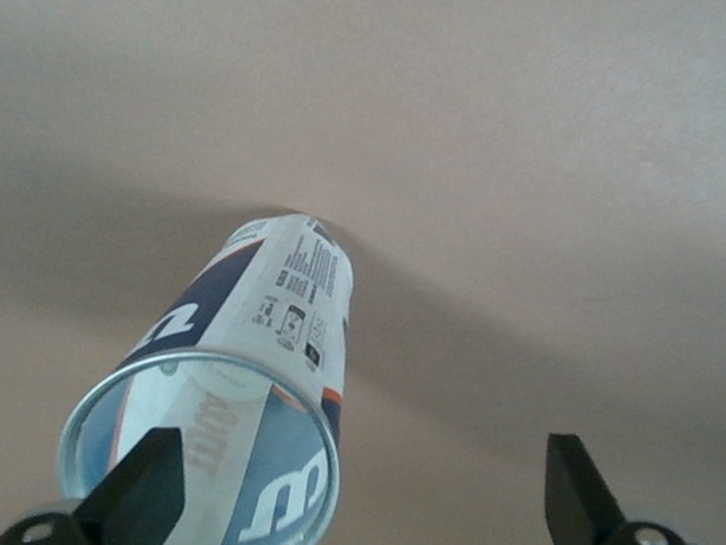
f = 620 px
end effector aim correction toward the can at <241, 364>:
3.9 cm left, 2.1 cm up
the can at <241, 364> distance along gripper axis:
2.5 cm
